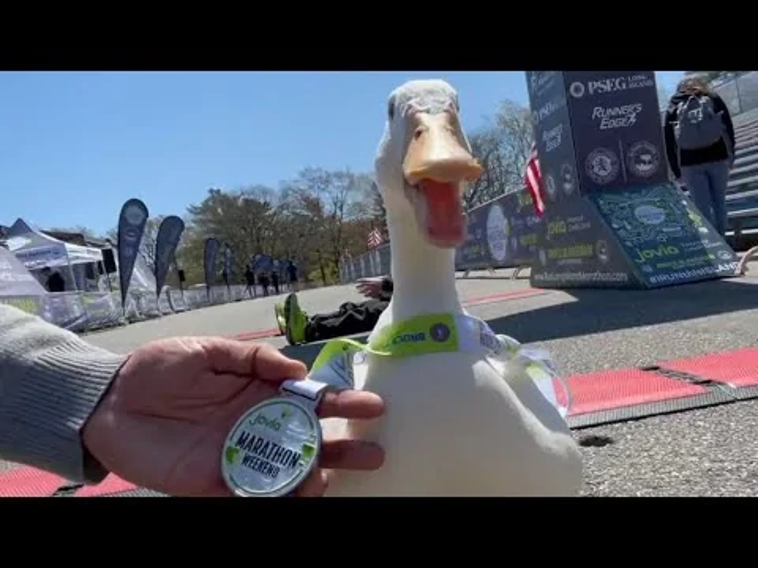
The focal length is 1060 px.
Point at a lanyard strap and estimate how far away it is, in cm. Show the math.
Pixel: (439, 343)
Edge pixels: (326, 346), (550, 358)
Size in the image = √((550 - 326)² + (358 - 346)²) = 224 px
Physical size ≈ 17.9 cm
Distance from the camera = focal length × physical size / size in the image = 1060 × 17.9 / 224 = 84.7 cm
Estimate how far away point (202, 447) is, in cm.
77.9
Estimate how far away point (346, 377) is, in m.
0.85
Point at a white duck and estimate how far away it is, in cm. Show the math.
Pixel: (450, 387)
Edge pixels: (406, 84), (469, 494)
Size in the image = √((469 - 406)² + (494 - 84)²) = 415 px
Physical size ≈ 31.2 cm
Distance from the camera = focal length × physical size / size in the image = 1060 × 31.2 / 415 = 79.7 cm
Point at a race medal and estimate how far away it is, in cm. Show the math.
Pixel: (275, 442)
Edge pixels: (237, 494), (318, 382)
Size in the image = √((318 - 237)² + (494 - 382)²) = 138 px
Physical size ≈ 9.9 cm
Distance from the camera = focal length × physical size / size in the image = 1060 × 9.9 / 138 = 76.0 cm
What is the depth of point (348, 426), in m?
0.81
